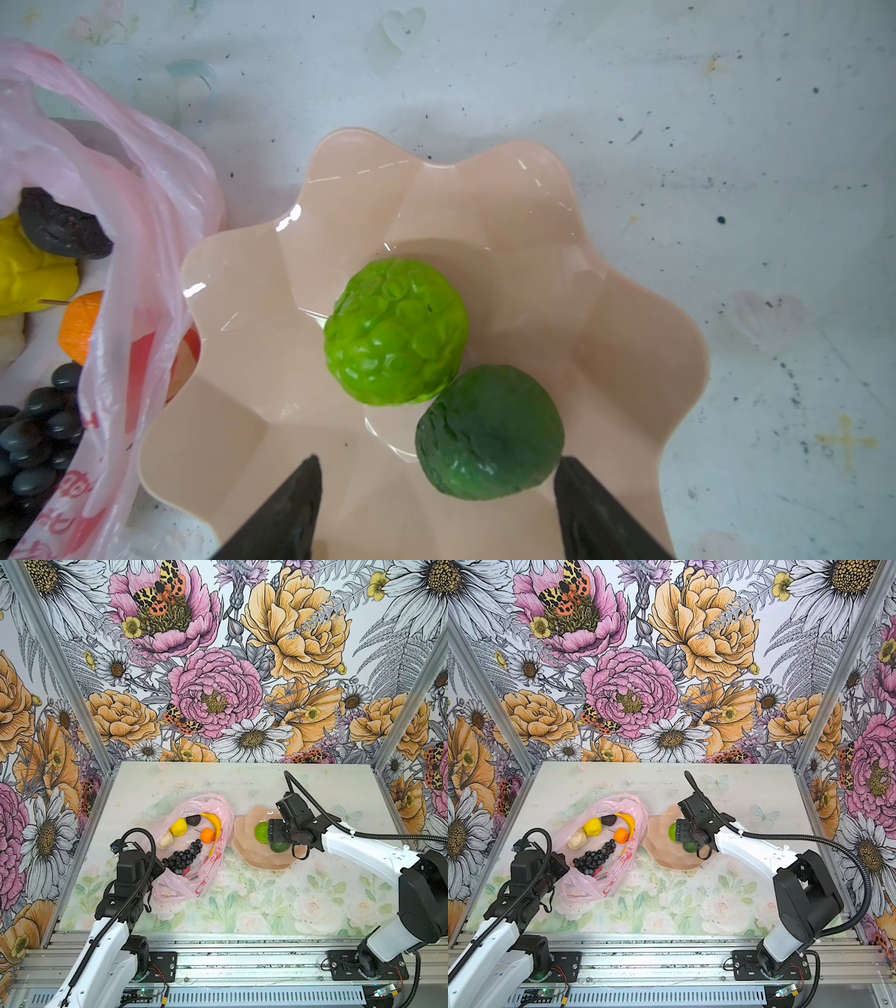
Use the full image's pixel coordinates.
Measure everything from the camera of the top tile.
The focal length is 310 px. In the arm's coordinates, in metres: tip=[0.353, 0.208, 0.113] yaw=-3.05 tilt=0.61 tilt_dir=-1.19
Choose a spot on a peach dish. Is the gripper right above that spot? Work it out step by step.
Peach dish: at (271, 272)
Going straight down, the gripper lands at: (454, 433)
Error right in the image ≈ -0.109 m
Error up in the image ≈ 0.074 m
Image right, in the arm's axes = (cos(yaw), sin(yaw)) = (cos(-3.05), sin(-3.05)) = (-0.996, -0.091)
Image up, in the arm's axes = (-sin(yaw), cos(yaw)) = (0.091, -0.996)
Move = error right · image right + error up · image up = -0.109 · (-0.996, -0.091) + 0.074 · (0.091, -0.996) = (0.115, -0.064) m
New position = tip + move = (0.353, 0.208) + (0.115, -0.064) = (0.468, 0.144) m
Distance to move = √(0.115² + (-0.064)²) = 0.132 m
Lined up (within 0.02 m)? 0.132 ≥ 0.02, so no
